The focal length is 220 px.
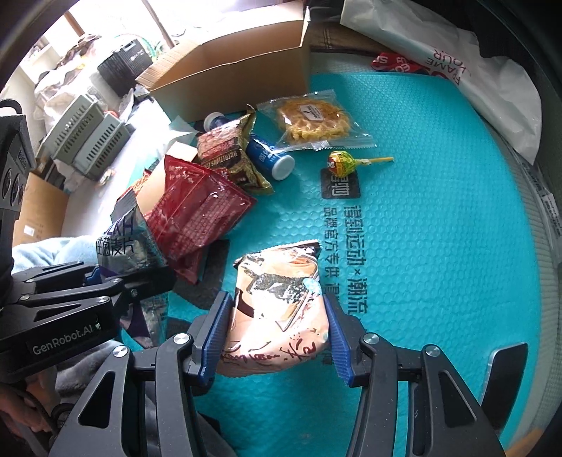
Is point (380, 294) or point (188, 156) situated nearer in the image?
point (380, 294)

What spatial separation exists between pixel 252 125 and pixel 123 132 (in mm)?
1538

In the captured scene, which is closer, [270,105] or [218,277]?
[218,277]

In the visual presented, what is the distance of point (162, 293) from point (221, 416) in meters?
0.13

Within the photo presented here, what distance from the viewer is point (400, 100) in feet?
0.75

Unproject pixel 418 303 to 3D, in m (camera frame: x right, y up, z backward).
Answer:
(0.118, -0.053, -0.146)

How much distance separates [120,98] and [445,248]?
7.185ft

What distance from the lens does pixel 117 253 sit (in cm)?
11.0

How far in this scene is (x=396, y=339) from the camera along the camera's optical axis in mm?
141

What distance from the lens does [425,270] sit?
15.5cm

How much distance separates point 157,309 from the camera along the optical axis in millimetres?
130

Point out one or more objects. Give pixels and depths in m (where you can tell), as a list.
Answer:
- dark red foil packet [200, 207]: 0.173 m
- teal embossed mat [439, 218]: 0.166 m
- clear-wrapped round pastry [313, 120]
- white plastic bag [450, 67]
- lollipop [342, 163]: 0.184 m
- blue-labelled bottle [270, 158]: 0.198 m

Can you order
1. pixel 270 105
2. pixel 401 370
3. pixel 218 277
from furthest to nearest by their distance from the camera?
1. pixel 270 105
2. pixel 218 277
3. pixel 401 370

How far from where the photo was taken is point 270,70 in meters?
0.21

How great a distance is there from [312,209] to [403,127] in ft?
0.56

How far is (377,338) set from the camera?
0.07m

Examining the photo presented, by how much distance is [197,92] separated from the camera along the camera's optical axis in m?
0.24

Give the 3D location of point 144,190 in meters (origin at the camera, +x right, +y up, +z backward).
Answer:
(-0.152, 0.057, -0.210)
